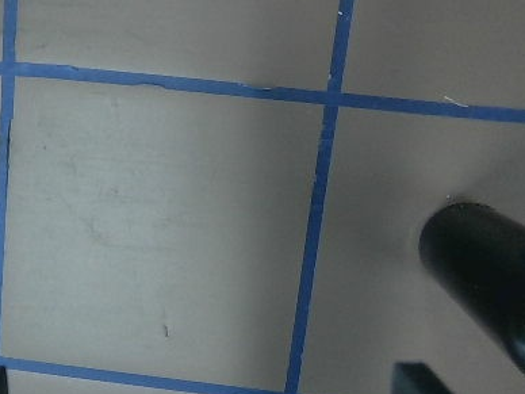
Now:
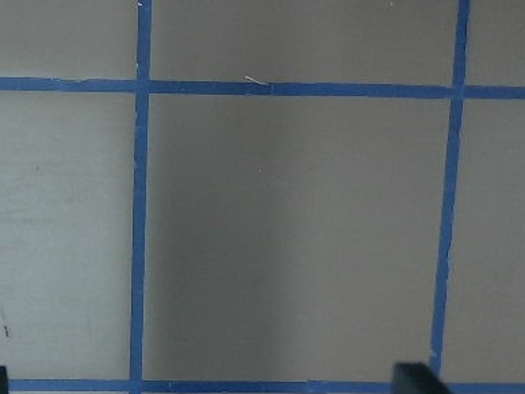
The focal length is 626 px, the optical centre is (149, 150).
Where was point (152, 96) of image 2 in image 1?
[341, 109]
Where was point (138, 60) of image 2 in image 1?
[331, 71]
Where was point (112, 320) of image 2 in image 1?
[274, 331]
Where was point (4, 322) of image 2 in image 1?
[164, 322]
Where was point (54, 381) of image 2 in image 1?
[208, 384]
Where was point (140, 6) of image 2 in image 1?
[340, 15]
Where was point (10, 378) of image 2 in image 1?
[163, 377]
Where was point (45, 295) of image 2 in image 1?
[208, 300]
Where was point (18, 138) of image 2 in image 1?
[197, 141]
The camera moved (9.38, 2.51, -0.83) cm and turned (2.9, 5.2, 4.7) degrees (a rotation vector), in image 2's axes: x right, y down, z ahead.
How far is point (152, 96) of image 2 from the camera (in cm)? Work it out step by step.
Same point in image 1: (341, 109)
Lens distortion: small
Corrected for the turn = (341, 109) rotated by (-2.9, -5.2, -4.7) degrees = (277, 128)
Parallax in x = 277 - 152 = 125 px
Pixels from centre = 277 - 149 = 128 px
Depth = (focal length * move right - pixels from centre * move ahead) / parallax = (626 * 9.38 - 128 * (-0.83)) / 125 = (5871.88 - (-106.24)) / 125 = 5978.12 / 125 = 47.8 cm
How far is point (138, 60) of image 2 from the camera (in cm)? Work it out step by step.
Same point in image 1: (331, 71)
Lens distortion: small
Corrected for the turn = (331, 71) rotated by (-2.9, -5.2, -4.7) degrees = (264, 92)
Parallax in x = 264 - 138 = 126 px
Pixels from centre = 264 - 149 = 115 px
Depth = (focal length * move right - pixels from centre * move ahead) / parallax = (626 * 9.38 - 115 * (-0.83)) / 126 = (5871.88 - (-95.45)) / 126 = 5967.33 / 126 = 47.4 cm
